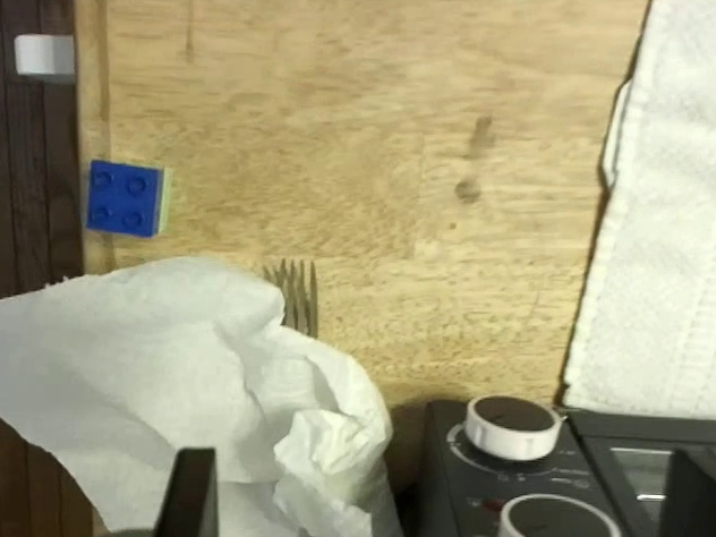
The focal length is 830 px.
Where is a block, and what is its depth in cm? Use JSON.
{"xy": [126, 186], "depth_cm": 39.6}
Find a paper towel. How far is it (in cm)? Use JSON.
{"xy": [141, 361], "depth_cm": 41.2}
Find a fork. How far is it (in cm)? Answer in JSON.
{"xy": [292, 274], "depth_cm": 44.4}
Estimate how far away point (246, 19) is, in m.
0.405
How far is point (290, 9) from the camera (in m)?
0.403
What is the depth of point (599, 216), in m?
0.427
